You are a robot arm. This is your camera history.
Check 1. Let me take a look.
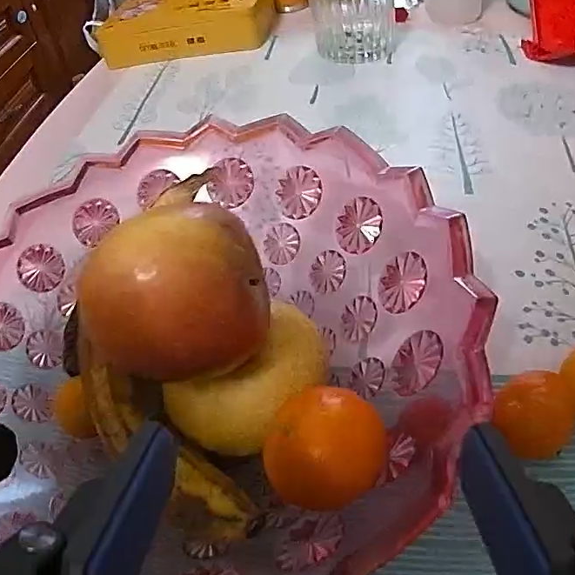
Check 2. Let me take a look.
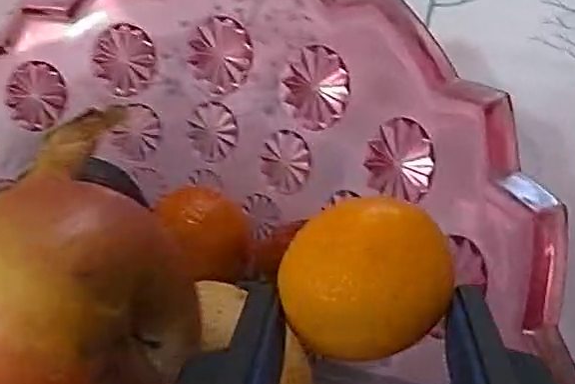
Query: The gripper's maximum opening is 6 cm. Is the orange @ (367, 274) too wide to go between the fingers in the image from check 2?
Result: No.
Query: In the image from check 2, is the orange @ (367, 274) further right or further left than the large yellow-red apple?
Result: Right.
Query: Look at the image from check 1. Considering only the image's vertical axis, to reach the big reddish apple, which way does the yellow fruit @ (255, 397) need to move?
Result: Up.
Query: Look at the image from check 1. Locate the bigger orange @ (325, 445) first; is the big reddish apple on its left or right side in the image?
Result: Left.
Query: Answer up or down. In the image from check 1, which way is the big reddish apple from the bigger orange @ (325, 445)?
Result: Up.
